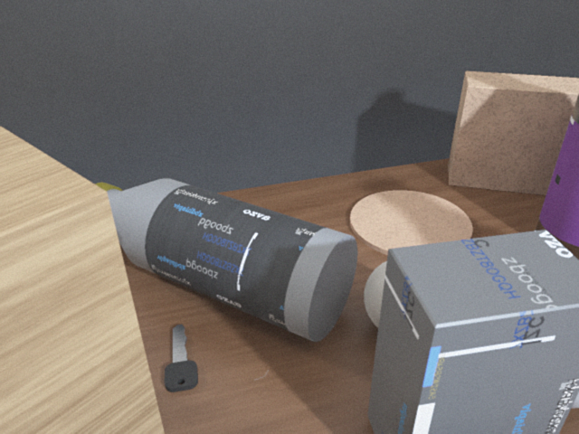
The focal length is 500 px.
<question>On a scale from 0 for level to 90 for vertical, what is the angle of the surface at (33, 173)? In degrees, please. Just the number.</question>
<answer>0</answer>
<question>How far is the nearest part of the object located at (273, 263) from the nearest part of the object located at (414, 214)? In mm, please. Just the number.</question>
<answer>60</answer>
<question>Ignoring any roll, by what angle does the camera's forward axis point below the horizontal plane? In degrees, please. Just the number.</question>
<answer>33</answer>
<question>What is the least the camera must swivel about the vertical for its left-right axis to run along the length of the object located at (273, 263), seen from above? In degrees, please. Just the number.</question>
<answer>30</answer>
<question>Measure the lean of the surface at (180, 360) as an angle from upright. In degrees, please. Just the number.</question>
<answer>86</answer>
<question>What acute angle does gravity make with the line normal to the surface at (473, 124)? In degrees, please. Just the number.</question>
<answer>90</answer>
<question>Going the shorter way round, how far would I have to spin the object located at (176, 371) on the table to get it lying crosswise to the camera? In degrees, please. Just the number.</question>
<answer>79</answer>
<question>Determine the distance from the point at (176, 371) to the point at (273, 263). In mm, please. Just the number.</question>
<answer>82</answer>
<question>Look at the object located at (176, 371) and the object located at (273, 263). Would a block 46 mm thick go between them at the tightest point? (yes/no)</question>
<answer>no</answer>
